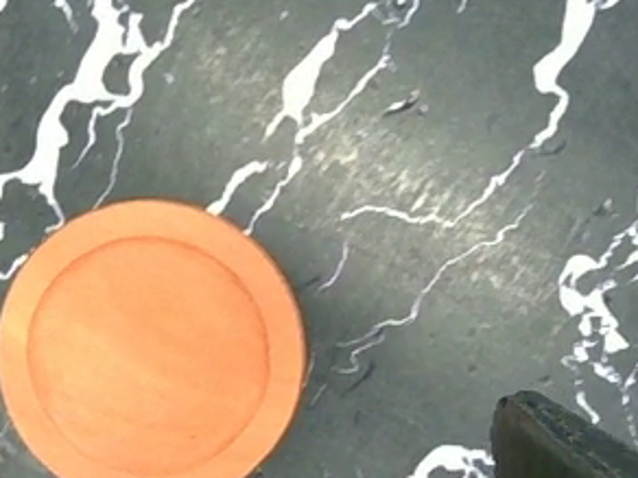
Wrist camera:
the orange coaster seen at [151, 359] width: 0.089 m
